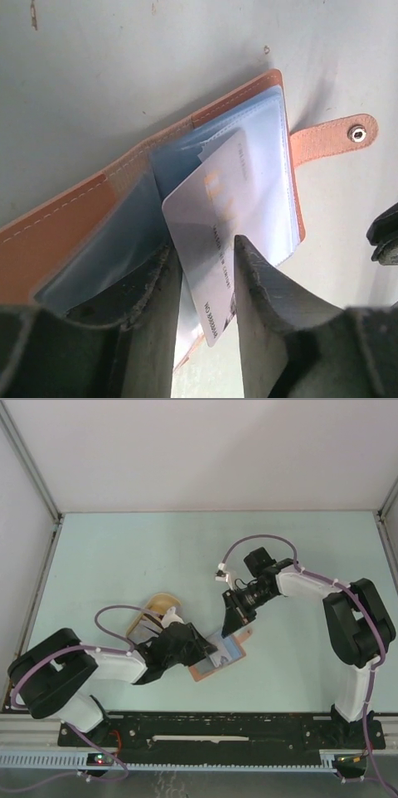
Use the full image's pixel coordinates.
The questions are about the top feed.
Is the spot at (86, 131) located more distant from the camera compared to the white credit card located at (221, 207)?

No

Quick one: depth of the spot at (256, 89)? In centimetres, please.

16.6 cm

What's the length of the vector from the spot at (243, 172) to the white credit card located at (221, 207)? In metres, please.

0.019 m

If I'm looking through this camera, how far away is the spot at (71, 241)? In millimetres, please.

121 mm

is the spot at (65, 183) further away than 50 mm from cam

Yes

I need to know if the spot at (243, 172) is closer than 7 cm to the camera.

No

